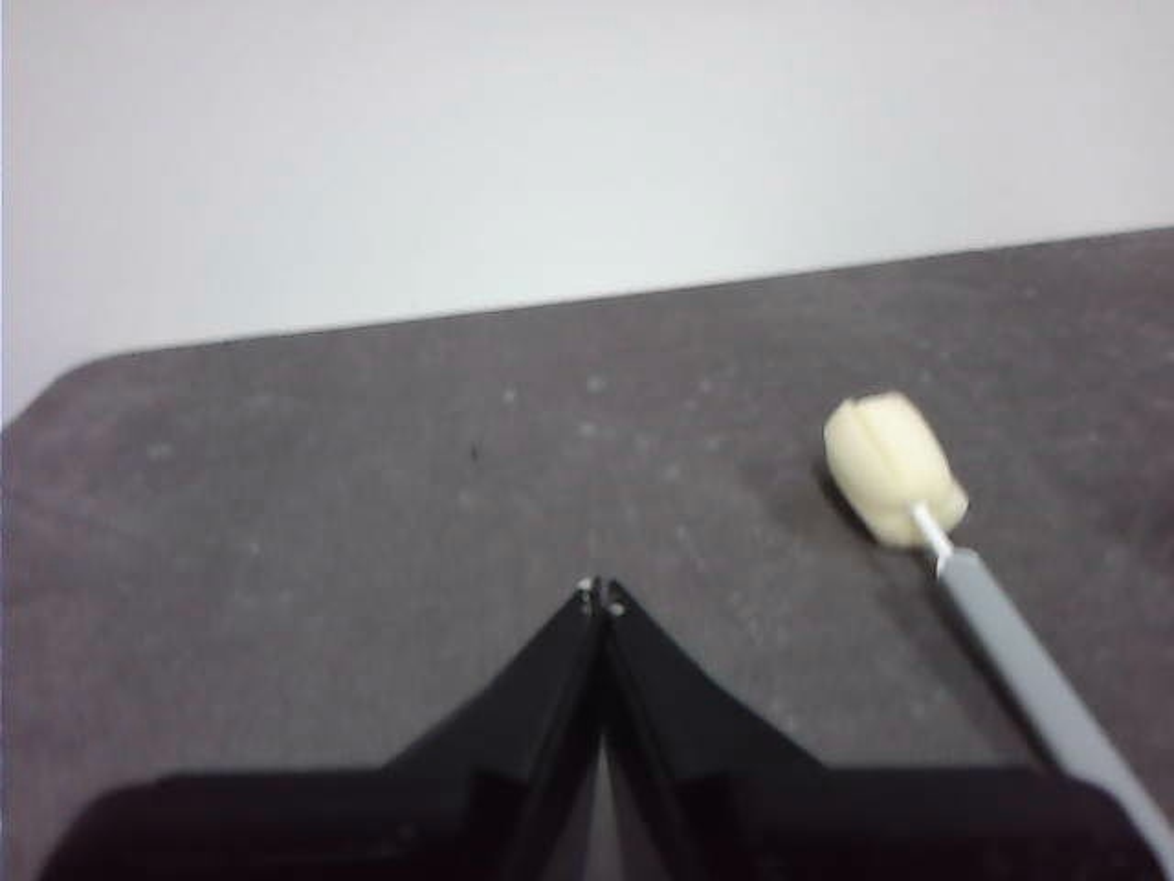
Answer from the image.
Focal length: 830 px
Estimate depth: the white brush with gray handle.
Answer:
41.1 centimeters
